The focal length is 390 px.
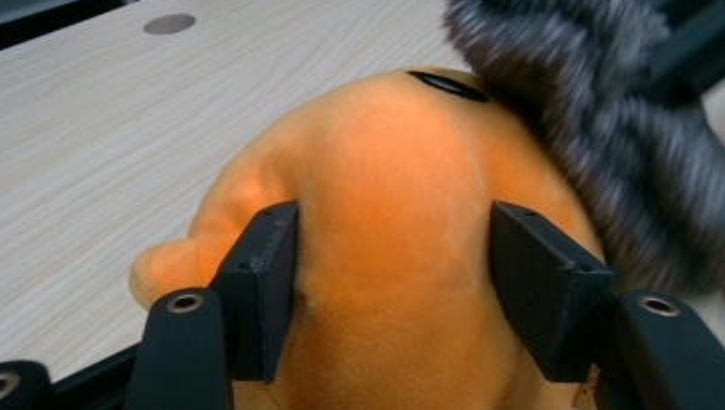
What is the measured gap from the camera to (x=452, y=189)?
0.088 m

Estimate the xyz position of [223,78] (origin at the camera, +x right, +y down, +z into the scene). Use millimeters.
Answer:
(-111, -101, 310)

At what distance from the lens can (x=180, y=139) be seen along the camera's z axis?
0.258 m

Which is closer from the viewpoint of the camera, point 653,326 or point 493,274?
point 653,326

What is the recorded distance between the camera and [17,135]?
0.265 meters

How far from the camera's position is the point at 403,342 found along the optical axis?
82mm

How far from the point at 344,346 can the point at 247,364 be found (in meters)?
0.022

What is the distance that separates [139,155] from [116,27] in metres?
0.221

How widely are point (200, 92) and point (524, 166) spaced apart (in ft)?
0.883

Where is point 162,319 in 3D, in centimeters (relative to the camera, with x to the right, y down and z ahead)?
(-3.0, 1.7, 5.8)

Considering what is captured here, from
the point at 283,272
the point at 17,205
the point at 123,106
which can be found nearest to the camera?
the point at 283,272

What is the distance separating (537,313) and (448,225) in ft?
0.081

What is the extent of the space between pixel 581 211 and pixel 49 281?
8.90 inches

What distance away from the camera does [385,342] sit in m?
0.082

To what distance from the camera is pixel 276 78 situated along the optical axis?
309 millimetres

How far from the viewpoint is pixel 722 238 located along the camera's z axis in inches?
3.94

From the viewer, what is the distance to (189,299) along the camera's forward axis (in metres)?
0.064

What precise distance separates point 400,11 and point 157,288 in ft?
1.251

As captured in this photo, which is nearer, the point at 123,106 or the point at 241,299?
the point at 241,299

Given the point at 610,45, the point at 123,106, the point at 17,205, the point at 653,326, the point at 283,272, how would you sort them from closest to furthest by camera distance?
the point at 653,326 < the point at 283,272 < the point at 610,45 < the point at 17,205 < the point at 123,106

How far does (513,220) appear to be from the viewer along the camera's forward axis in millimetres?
82

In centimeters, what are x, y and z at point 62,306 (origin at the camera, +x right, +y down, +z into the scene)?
(-13.7, 4.6, 17.6)

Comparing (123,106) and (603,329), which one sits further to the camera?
(123,106)
